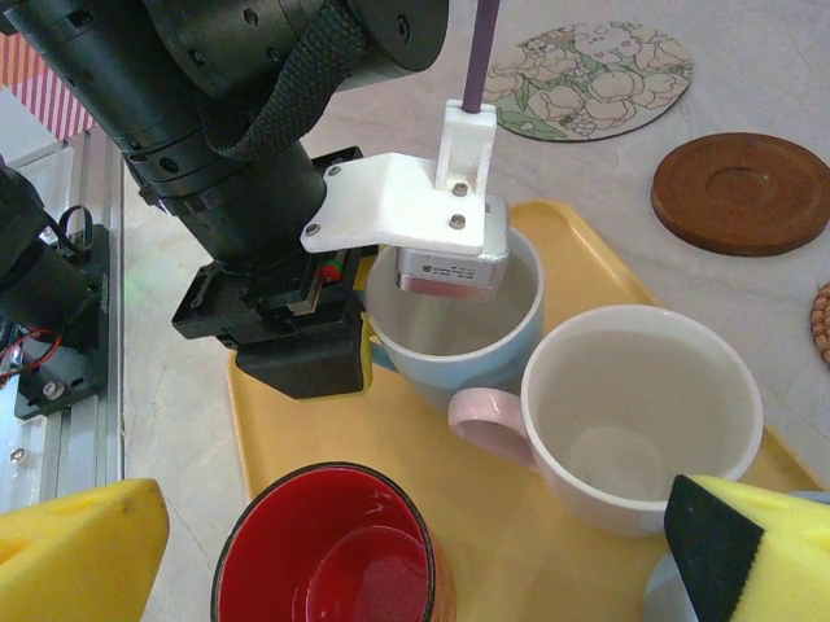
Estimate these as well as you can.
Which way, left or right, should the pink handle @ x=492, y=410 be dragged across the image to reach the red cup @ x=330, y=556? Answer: left
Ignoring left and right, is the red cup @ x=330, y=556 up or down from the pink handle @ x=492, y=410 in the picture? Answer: down
